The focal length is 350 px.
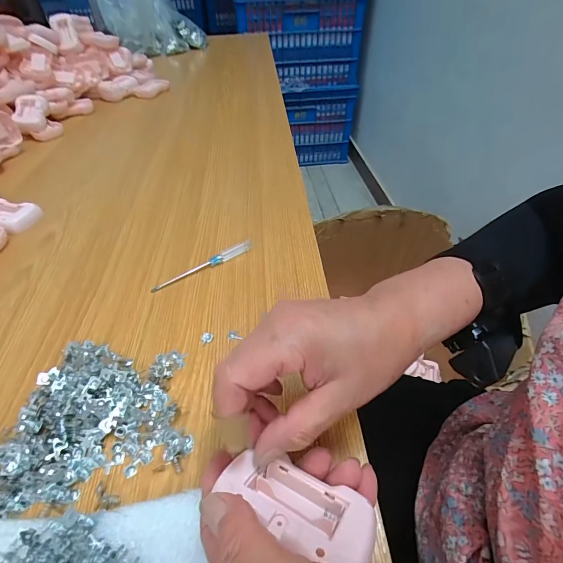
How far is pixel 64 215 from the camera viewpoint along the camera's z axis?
483 mm

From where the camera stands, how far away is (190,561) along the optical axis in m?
0.202

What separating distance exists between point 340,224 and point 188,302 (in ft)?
2.369

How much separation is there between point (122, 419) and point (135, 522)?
70mm

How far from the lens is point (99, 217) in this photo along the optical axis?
471 millimetres

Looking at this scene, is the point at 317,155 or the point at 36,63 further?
the point at 317,155

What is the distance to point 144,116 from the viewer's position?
0.821m

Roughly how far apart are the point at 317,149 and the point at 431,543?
1.986 metres

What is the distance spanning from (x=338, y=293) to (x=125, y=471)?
948mm

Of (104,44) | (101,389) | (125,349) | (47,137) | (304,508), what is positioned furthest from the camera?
(104,44)

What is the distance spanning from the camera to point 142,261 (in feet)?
1.359

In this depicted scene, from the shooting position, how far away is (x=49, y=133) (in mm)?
679

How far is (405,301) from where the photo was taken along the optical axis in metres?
0.226

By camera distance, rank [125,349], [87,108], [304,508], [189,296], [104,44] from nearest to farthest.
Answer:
1. [304,508]
2. [125,349]
3. [189,296]
4. [87,108]
5. [104,44]

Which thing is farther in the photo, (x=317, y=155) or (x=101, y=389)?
(x=317, y=155)

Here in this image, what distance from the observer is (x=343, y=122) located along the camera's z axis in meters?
1.877

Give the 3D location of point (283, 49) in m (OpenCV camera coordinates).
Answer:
(0.010, -1.005, 1.507)

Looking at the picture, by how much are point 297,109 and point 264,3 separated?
1.546ft

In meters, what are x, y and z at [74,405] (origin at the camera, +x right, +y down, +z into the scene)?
(-0.156, 0.093, 0.261)

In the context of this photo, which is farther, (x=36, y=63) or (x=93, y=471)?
(x=36, y=63)

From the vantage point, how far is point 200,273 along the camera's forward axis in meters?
0.391

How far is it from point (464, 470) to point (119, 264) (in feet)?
1.328

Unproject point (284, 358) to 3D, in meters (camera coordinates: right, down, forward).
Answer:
(0.002, 0.040, 0.183)
